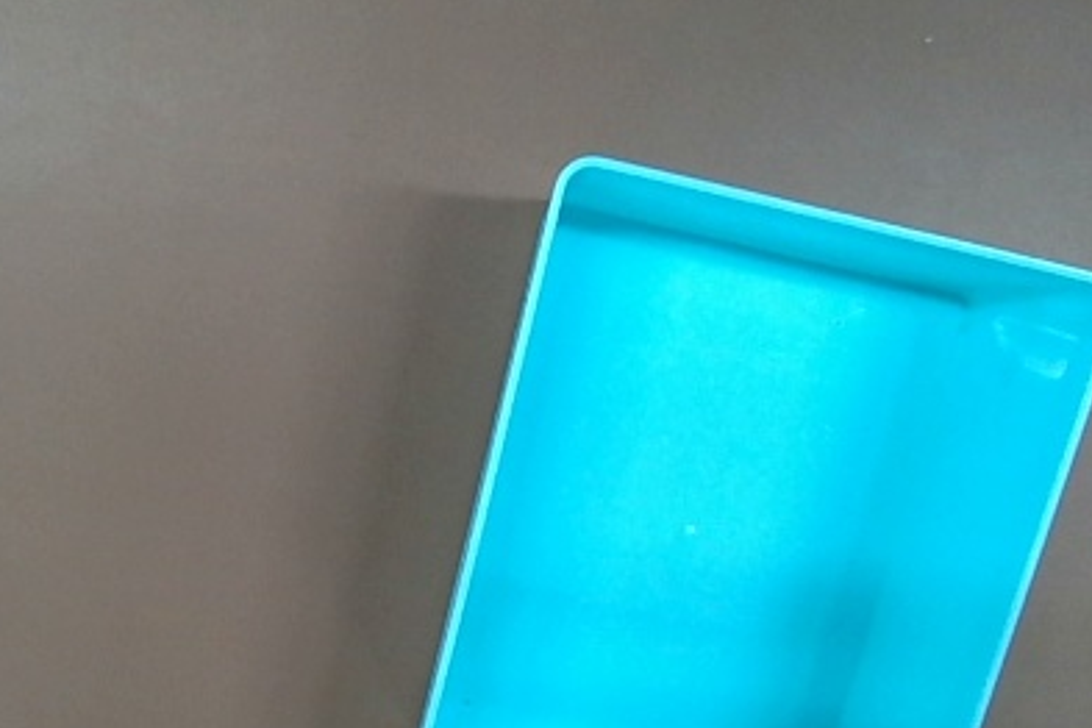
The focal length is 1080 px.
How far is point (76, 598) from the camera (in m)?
0.578
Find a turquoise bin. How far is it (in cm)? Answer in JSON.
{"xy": [784, 440], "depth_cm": 55.2}
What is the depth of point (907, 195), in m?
0.532
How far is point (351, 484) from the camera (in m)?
0.563
